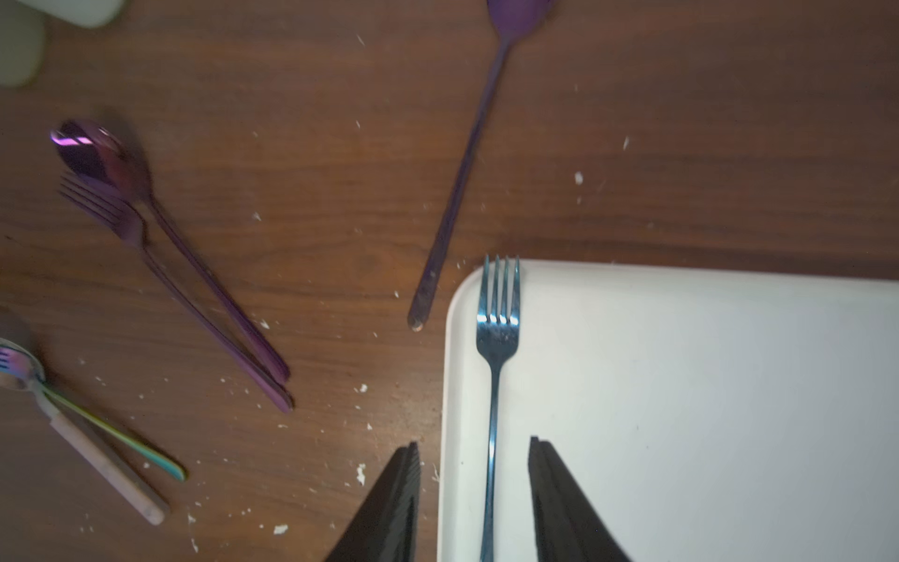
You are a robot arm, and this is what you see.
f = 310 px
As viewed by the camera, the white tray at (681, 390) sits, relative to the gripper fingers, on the right.
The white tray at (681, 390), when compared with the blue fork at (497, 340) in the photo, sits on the right.
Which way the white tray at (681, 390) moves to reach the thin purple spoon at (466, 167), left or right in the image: left.
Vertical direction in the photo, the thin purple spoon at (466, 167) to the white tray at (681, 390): down.
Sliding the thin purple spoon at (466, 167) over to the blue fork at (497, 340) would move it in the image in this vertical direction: down.
